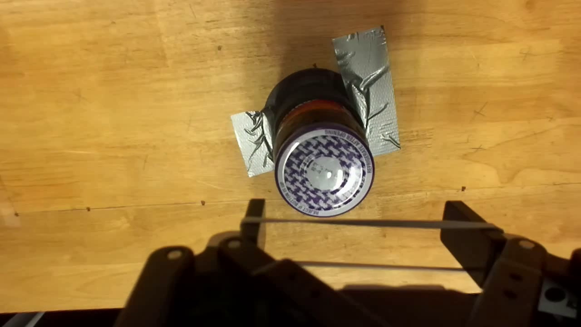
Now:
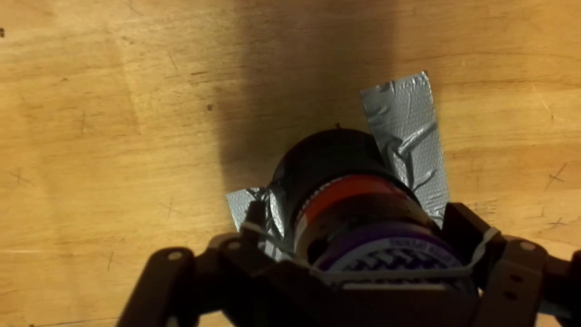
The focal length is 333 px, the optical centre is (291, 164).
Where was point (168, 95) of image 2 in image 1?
[188, 37]
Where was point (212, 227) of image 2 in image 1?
[220, 140]
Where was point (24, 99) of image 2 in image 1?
[83, 36]
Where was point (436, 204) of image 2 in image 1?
[387, 129]
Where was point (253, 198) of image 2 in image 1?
[250, 119]
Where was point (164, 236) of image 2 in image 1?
[185, 145]
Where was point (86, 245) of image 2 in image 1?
[128, 150]
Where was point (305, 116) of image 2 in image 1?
[291, 57]
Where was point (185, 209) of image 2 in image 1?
[200, 125]
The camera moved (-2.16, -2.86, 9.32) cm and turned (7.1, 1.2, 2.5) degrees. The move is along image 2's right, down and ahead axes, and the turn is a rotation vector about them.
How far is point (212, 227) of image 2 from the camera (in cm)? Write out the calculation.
In image 1: (220, 140)
Lens distortion: small
Corrected for the turn = (220, 140) rotated by (-7.1, -1.2, -2.5) degrees = (213, 185)
Shift in y = 185 - 227 = -42 px
Pixels from centre = 185 - 164 = 21 px
Depth = (focal length * move down - pixels from centre * move ahead) / shift = (333 * (-2.86) - 21 * 9.32) / (-42) = (-952.38 - 195.72) / (-42) = -1148.1 / (-42) = 27.3 cm
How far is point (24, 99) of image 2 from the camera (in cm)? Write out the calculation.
In image 1: (83, 36)
Lens distortion: small
Corrected for the turn = (83, 36) rotated by (-7.1, -1.2, -2.5) degrees = (77, 89)
Shift in x = 77 - 24 = 53 px
Pixels from centre = 77 - 291 = -214 px
Depth = (focal length * move right - pixels from centre * move ahead) / shift = (333 * (-2.16) - (-214) * 9.32) / 53 = (-719.28 - (-1994.48)) / 53 = 1275.2 / 53 = 24.1 cm
